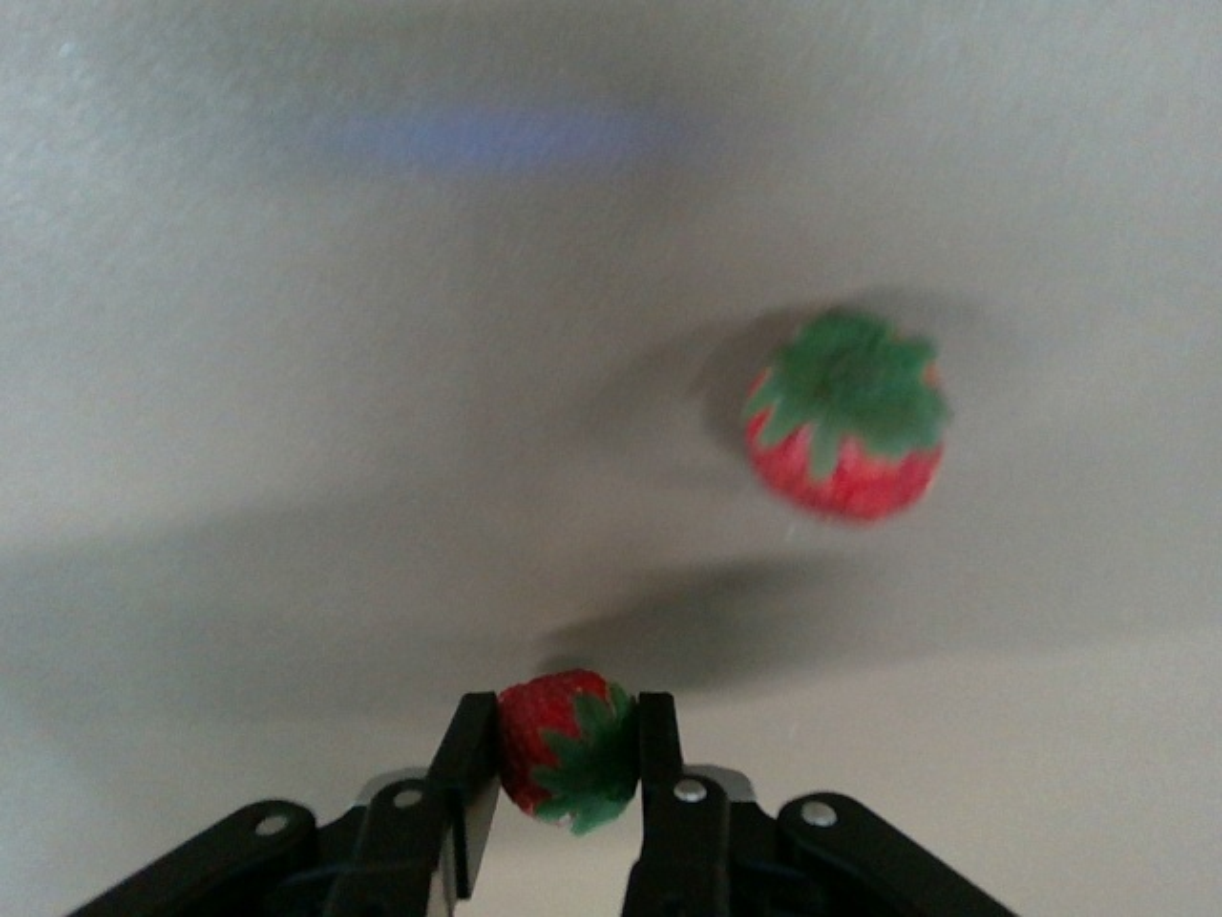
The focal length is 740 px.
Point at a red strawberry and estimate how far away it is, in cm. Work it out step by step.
Position in the image: (566, 721)
Edge pixels: (568, 671), (568, 824)
Size in pixels = 824 - 671 = 153 px
True size ≈ 2.8 cm
Depth = focal length * true size / size in pixels = 740 * 2.8 / 153 = 13.5 cm
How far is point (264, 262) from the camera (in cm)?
12.8
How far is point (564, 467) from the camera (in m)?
0.148
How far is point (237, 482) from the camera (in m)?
0.154
